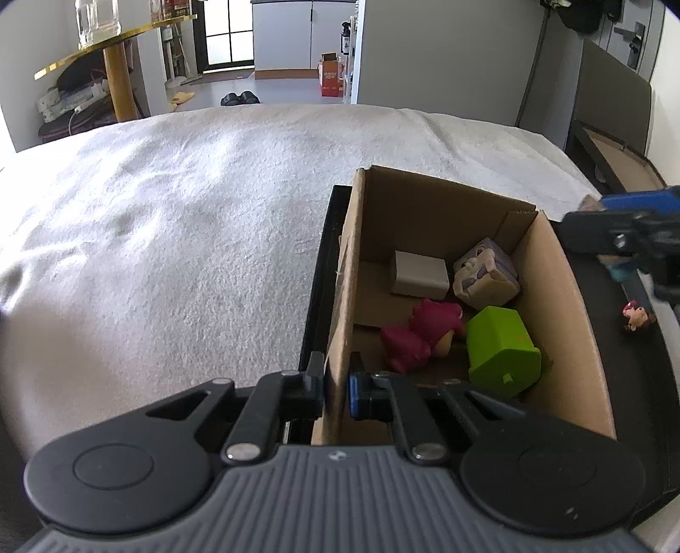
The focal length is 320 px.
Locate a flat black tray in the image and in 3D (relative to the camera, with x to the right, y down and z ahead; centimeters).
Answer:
(317, 272), at (-1.5, -0.8, 25.4)

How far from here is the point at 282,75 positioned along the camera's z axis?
2.24m

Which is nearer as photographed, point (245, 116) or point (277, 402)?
point (277, 402)

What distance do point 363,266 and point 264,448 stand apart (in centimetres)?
22.2

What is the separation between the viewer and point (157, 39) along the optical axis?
3.759ft

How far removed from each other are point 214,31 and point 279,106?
2.82 m

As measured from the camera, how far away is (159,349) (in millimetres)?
221

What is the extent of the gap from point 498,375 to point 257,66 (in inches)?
112.79

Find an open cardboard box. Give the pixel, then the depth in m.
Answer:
(565,298), 0.170 m

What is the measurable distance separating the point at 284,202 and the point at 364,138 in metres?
0.24

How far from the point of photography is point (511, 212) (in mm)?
219

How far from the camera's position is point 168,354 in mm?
218

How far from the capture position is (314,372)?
116 millimetres

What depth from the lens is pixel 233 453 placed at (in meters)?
0.06

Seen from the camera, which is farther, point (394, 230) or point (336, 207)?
point (336, 207)

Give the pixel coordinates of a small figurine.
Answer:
[636, 316]

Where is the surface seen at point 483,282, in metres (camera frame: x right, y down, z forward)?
(0.111, 0.000, 0.222)

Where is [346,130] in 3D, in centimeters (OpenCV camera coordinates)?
(1.8, -27.0, 51.7)

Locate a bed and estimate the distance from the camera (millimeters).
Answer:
(170, 221), 326 millimeters

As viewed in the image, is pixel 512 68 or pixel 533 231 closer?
pixel 533 231

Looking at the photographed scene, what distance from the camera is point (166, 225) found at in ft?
1.06
